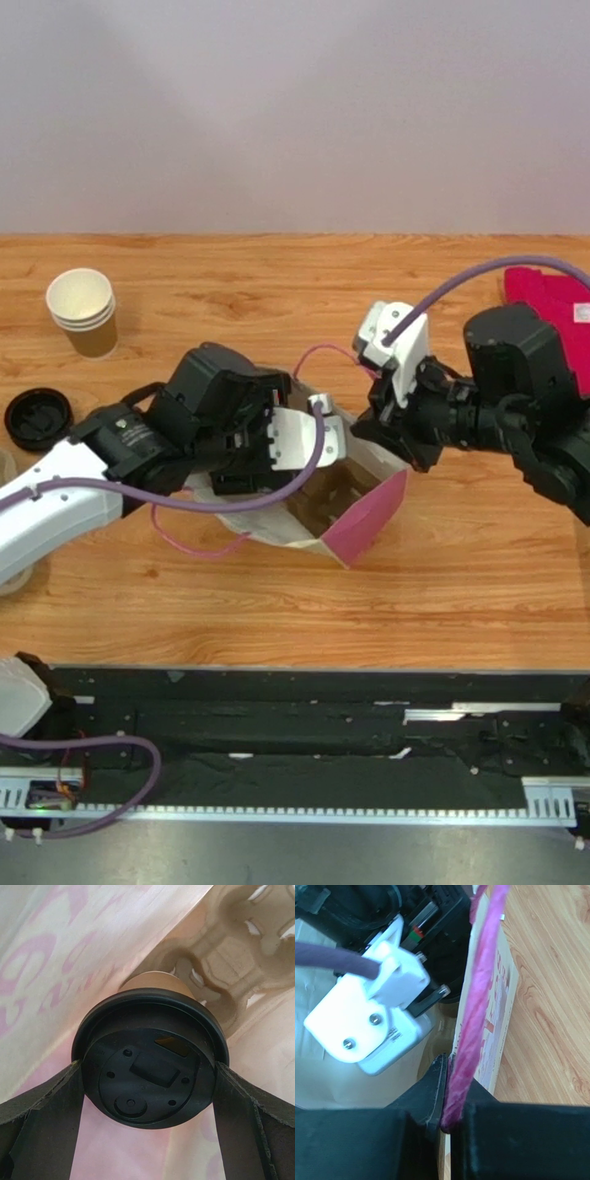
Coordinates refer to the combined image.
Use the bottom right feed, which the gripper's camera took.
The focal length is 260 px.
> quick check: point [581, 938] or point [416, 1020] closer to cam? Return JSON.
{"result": "point [416, 1020]"}
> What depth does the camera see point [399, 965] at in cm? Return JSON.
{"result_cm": 9.5}
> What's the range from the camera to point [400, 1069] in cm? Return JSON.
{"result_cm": 39.1}
